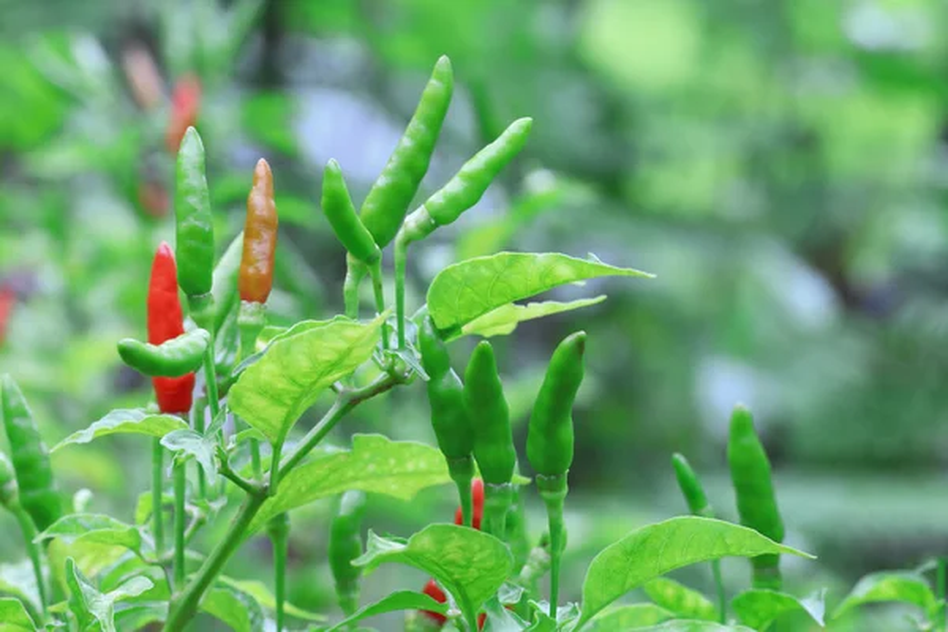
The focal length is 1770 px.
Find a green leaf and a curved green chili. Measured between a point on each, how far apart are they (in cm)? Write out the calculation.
Green leaf: pixel (667, 555), depth ≈ 38.4 cm
Curved green chili: pixel (408, 160), depth ≈ 39.6 cm
Gap in the image plane ≈ 10.4 cm
Depth gap = 39.6 - 38.4 = 1.2 cm
Total distance = √(gap in the image plane² + depth gap²) = √(10.4² + 1.2²) = 10.5 cm
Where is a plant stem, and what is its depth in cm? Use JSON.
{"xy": [179, 523], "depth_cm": 40.4}
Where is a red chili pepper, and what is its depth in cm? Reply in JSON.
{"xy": [168, 329], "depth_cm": 41.7}
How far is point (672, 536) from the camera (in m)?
0.381
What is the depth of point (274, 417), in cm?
38.4
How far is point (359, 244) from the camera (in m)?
0.395
